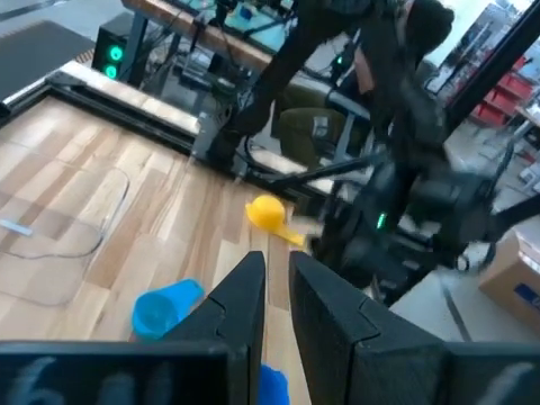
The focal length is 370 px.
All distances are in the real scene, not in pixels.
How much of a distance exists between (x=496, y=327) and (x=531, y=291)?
1.203 feet

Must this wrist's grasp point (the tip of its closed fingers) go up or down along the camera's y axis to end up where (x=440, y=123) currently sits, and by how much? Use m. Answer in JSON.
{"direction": "up", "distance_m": 0.108}

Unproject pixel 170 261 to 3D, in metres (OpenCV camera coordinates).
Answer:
(-0.152, 0.090, 0.544)

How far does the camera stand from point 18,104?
2.019 ft

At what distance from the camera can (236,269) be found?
0.299 ft

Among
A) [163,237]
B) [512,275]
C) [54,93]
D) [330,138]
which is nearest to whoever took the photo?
[163,237]

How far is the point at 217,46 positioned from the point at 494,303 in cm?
262.3

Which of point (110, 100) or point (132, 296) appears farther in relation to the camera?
point (110, 100)

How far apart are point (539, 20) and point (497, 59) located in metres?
0.071

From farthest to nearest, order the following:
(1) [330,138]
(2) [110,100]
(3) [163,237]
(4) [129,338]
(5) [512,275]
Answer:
(5) [512,275] > (1) [330,138] > (2) [110,100] > (3) [163,237] > (4) [129,338]

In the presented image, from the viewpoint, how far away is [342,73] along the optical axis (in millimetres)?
1822

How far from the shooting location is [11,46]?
2.337 m

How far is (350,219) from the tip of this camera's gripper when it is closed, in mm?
329

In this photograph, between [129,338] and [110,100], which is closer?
[129,338]

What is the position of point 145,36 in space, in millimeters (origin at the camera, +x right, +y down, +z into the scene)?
(-607, -808, 1736)

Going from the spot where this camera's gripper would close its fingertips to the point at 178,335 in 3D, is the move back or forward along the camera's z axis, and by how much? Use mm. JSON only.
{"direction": "back", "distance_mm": 51}

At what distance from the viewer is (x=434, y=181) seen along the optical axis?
39.7cm

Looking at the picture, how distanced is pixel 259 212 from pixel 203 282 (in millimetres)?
206

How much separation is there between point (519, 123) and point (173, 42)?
202.53 inches

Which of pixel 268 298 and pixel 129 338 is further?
pixel 268 298

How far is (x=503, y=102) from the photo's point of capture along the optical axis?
18.422ft

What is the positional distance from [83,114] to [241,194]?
0.357 metres

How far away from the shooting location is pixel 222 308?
68 mm

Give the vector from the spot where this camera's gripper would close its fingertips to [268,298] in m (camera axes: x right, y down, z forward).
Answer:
(-0.007, 0.133, 0.471)

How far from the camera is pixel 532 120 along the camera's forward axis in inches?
198.29

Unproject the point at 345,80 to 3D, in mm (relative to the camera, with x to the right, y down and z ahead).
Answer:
(385, -626, 1899)

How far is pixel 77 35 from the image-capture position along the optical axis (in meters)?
2.865
